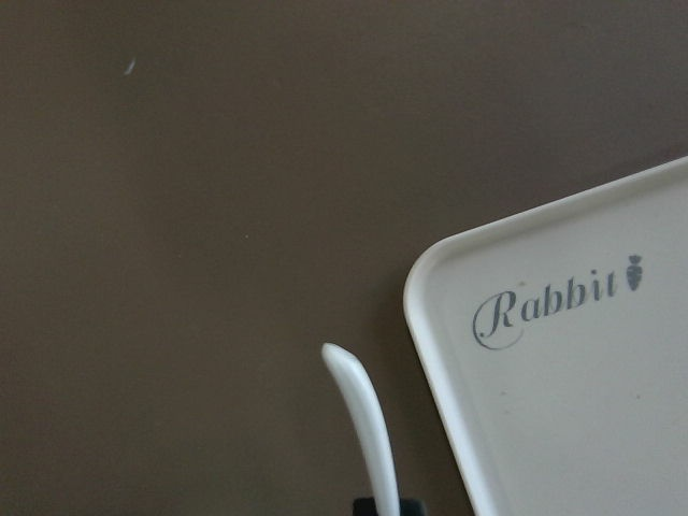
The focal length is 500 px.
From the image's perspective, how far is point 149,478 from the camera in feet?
0.988

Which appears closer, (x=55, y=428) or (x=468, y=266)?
(x=468, y=266)

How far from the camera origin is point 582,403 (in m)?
0.247

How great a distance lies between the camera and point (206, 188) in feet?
0.951

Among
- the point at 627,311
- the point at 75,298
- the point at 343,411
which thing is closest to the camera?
the point at 627,311

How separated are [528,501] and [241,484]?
15.8 cm

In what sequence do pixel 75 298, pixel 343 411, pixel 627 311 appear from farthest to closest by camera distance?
pixel 75 298 > pixel 343 411 > pixel 627 311

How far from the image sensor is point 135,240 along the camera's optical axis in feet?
0.985

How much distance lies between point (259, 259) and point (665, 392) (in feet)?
0.716

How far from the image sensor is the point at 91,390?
30.9cm

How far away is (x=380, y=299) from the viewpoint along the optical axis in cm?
27.0

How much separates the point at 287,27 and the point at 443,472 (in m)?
0.258

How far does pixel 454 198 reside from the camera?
0.260 m

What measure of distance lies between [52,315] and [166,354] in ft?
0.271

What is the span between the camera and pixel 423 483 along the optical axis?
267 mm

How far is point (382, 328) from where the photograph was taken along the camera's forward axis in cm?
27.0

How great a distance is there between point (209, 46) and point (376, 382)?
0.701 feet

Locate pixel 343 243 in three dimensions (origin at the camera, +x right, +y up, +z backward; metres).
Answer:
(-0.001, 0.007, -0.273)

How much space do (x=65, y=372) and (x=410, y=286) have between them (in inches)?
8.87

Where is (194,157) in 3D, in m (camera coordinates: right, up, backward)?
(-0.089, 0.058, -0.291)

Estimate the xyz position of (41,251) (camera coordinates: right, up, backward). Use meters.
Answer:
(-0.193, 0.003, -0.314)

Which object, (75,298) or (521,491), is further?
(75,298)
